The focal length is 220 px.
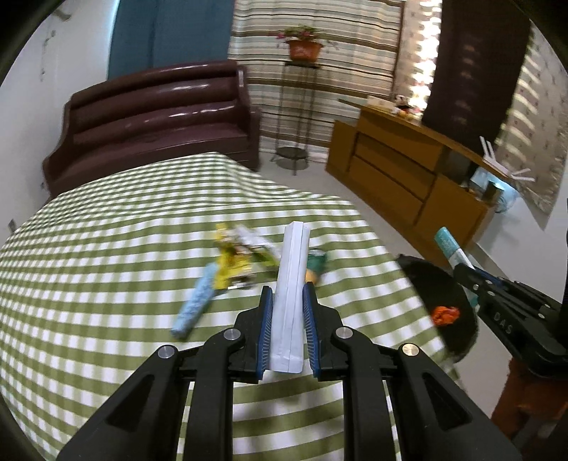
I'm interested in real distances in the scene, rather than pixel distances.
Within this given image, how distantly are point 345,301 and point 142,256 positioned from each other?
0.755ft

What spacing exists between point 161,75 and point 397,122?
1.885m

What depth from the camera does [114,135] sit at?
1232mm

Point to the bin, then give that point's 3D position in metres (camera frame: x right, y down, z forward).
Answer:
(432, 283), at (0.300, 0.092, 0.369)

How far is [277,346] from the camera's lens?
0.094m

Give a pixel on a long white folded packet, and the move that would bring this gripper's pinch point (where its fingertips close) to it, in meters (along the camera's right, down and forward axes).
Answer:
[291, 279], offset (0.003, -0.012, -0.011)

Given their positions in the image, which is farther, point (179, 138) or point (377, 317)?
point (179, 138)

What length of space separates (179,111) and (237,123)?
21.34 inches

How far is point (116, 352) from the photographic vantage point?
0.128 meters

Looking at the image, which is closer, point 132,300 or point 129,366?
point 129,366

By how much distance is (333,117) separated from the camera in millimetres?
1669

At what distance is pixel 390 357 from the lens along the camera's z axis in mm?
65

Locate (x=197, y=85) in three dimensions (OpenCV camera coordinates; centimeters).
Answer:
(-79.2, -135.4, 145.0)

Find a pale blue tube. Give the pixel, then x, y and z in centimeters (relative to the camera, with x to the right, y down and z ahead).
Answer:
(195, 304), at (-7.8, 5.6, 16.8)

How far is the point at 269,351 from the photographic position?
0.092 meters

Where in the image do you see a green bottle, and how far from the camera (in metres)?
[315, 260], 0.211 metres

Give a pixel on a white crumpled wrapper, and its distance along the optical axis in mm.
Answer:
(250,235), 239 mm

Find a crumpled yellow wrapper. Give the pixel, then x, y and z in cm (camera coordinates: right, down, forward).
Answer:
[231, 262], at (-5.6, 2.3, 21.1)

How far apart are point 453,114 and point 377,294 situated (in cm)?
156.0

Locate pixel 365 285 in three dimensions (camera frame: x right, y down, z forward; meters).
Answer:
(0.082, 0.049, 0.217)

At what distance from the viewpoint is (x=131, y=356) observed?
0.130 metres

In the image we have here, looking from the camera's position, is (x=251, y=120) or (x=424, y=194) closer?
(x=424, y=194)

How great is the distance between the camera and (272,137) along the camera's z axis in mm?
1911
